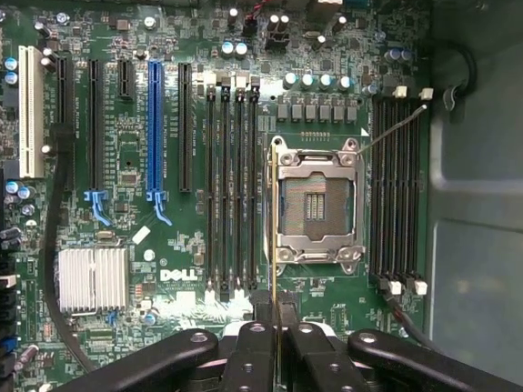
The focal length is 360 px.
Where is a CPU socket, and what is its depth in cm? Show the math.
Location: (321, 183)
Opposite edges: (315, 262), (316, 150)
Size in the image = √((316 - 315)² + (262 - 150)²) = 112 px
True size ≈ 8.4 cm
Depth = focal length · true size / size in the image = 360 · 8.4 / 112 = 27.0 cm
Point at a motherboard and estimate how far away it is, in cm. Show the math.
Location: (220, 181)
Opposite edges: (5, 200), (426, 200)
Size in the image = 426 - 5 = 421 px
True size ≈ 30.3 cm
Depth = focal length · true size / size in the image = 360 · 30.3 / 421 = 25.9 cm
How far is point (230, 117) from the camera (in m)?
0.259
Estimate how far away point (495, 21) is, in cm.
21.7
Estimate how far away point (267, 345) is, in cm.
9.7
